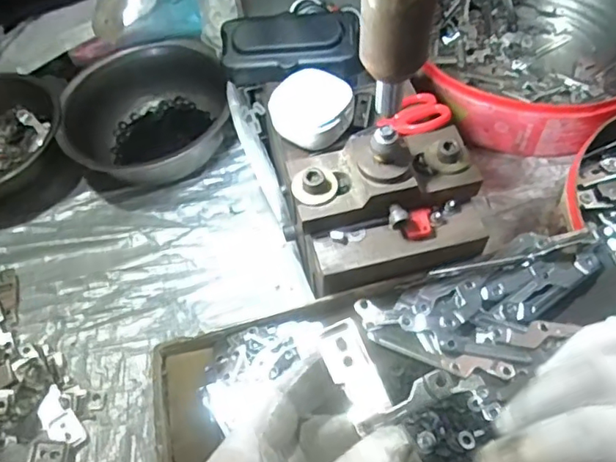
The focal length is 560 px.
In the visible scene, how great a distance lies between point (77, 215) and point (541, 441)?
1.418ft

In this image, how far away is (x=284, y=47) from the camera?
0.43 metres

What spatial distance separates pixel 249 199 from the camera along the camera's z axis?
51.4cm

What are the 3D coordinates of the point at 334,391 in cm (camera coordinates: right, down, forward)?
(1.2, 7.2, 25.3)

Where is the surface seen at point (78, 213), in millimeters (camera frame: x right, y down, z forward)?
(-211, -16, 514)

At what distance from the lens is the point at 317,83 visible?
394 mm

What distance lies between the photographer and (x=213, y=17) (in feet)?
1.79

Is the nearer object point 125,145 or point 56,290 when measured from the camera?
point 56,290

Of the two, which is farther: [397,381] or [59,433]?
[59,433]

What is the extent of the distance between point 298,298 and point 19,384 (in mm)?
216

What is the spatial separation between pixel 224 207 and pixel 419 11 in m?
0.30

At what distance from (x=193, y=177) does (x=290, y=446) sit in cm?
33.3

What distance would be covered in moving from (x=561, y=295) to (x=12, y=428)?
0.39 meters

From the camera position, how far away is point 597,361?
0.22 metres

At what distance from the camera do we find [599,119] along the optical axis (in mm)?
481

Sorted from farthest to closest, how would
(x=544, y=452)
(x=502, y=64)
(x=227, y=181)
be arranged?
(x=502, y=64), (x=227, y=181), (x=544, y=452)

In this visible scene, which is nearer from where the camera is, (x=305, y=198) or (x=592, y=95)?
(x=305, y=198)

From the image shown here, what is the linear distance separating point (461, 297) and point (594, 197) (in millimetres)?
179

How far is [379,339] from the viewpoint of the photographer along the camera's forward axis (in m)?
0.36

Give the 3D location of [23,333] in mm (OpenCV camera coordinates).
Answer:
(-229, 82, 450)

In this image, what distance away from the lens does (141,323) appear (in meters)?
0.46

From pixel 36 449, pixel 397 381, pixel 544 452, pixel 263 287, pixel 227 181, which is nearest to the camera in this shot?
pixel 544 452

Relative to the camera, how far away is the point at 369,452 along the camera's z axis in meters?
0.22
